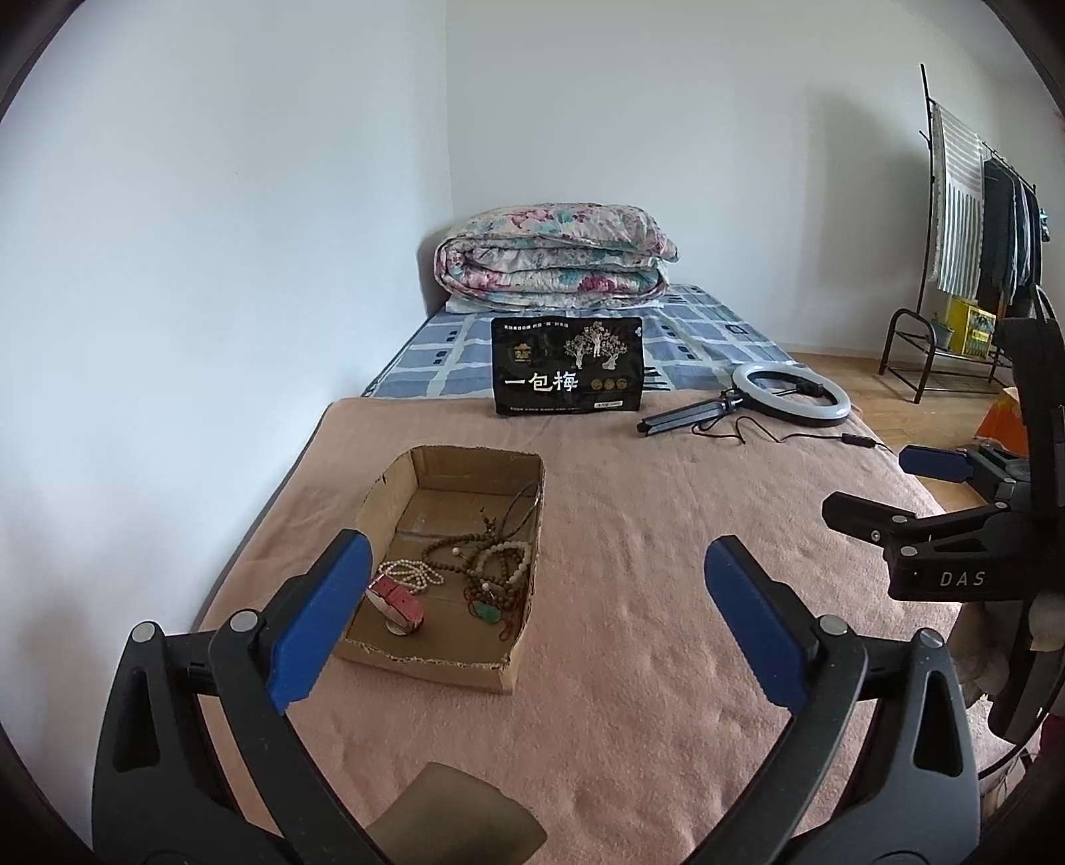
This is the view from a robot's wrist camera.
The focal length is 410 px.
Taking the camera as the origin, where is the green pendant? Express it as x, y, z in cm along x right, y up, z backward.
(-4.2, -17.1, -33.6)
